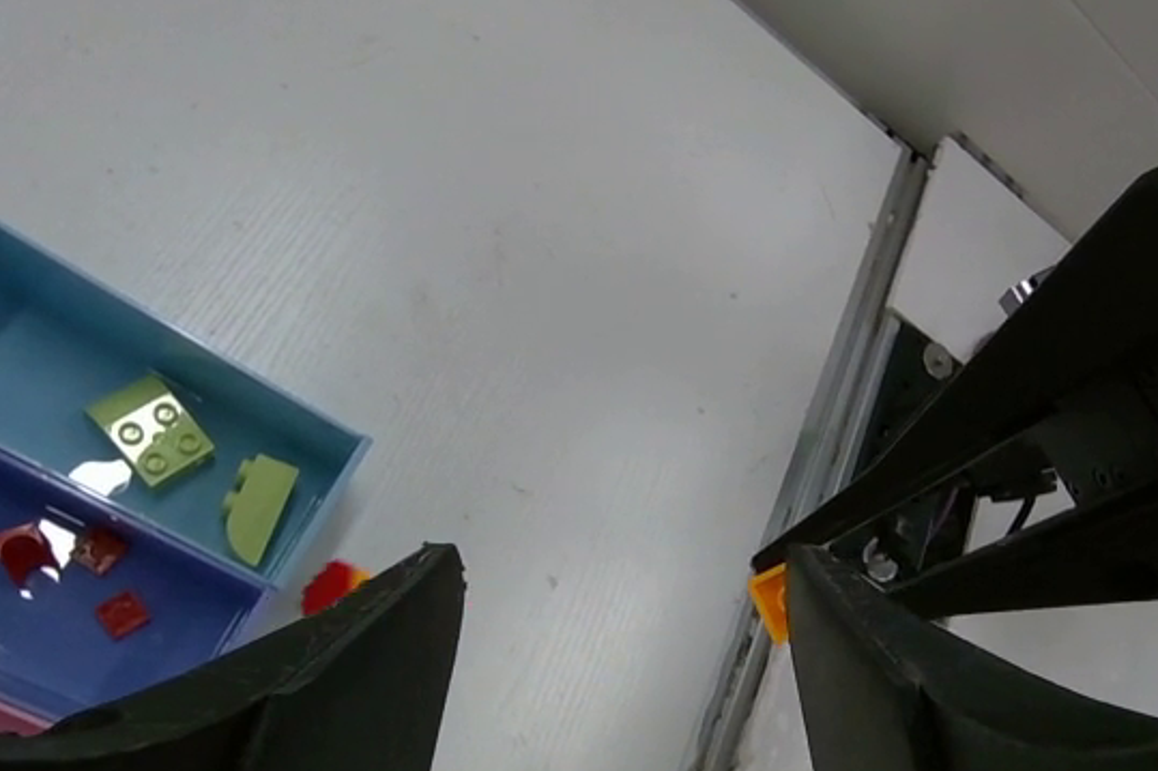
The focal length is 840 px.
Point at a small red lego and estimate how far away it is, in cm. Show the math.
Pixel: (22, 546)
Opposite edges: (1, 563), (47, 540)
Size in the image = sqrt((47 - 1)**2 + (563 - 540)**2) = 51 px
Actual size ~ 2.0 cm
Depth = focal length * actual size / size in the image = 840 * 2.0 / 51 = 32.9 cm
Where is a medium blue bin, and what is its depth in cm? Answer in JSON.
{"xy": [50, 340], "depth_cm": 37.2}
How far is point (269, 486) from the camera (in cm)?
37.5
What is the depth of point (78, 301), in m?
0.35
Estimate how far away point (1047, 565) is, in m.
0.16
